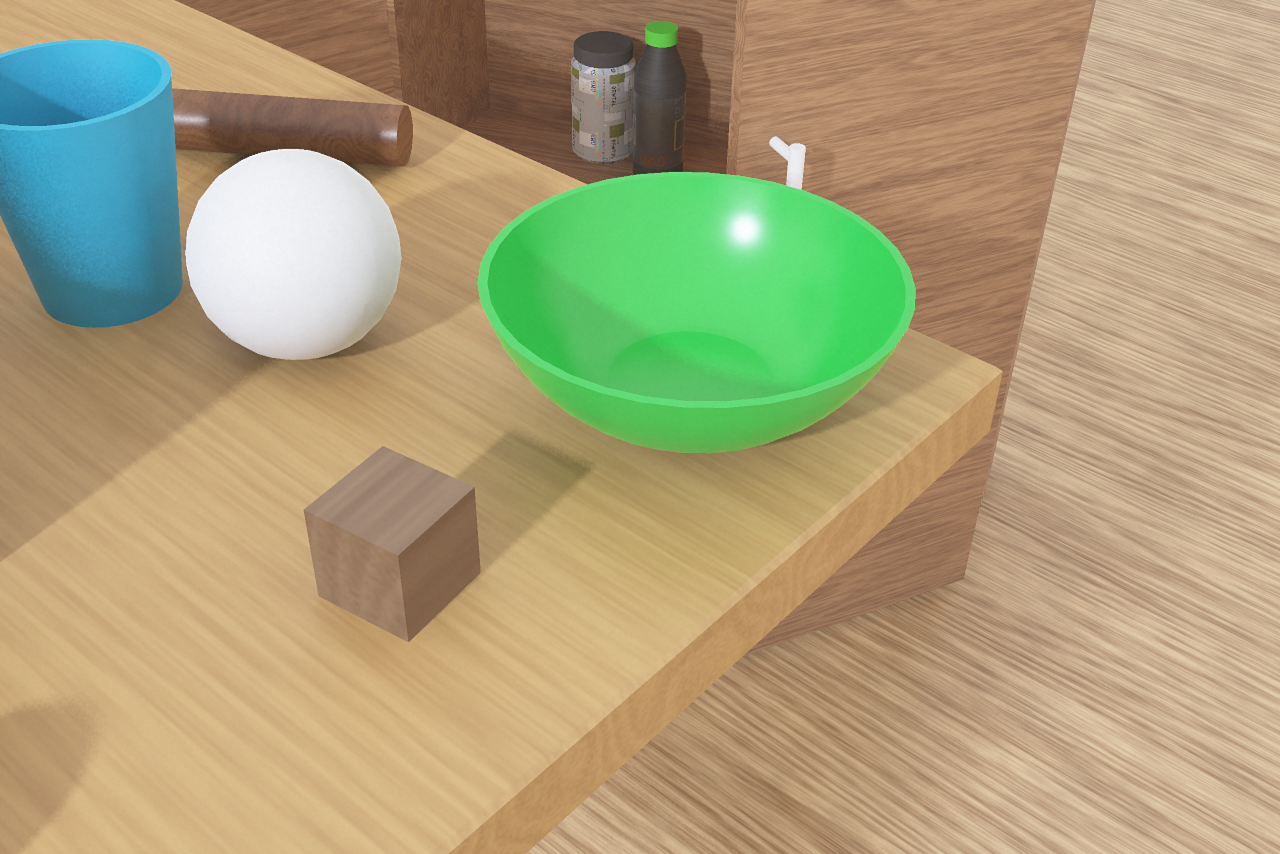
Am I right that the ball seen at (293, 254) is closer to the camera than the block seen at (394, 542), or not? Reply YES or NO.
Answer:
NO
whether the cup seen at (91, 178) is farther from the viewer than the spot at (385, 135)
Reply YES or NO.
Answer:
NO
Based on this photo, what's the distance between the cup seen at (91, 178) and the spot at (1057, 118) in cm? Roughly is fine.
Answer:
83 cm
